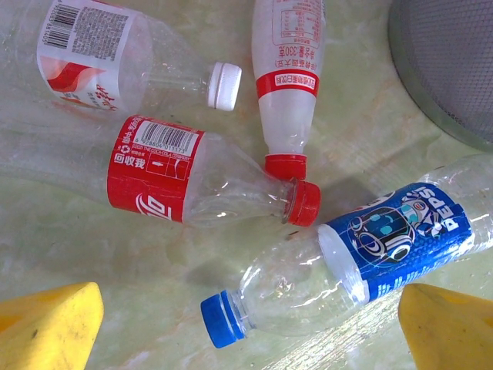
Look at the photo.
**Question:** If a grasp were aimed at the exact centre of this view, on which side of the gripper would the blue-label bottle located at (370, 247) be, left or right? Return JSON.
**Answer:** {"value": "right"}

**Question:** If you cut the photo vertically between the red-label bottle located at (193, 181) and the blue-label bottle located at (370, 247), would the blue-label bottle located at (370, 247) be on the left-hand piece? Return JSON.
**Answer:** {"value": "no"}

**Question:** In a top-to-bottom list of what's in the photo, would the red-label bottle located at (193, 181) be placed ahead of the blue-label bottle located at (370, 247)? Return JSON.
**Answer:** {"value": "yes"}

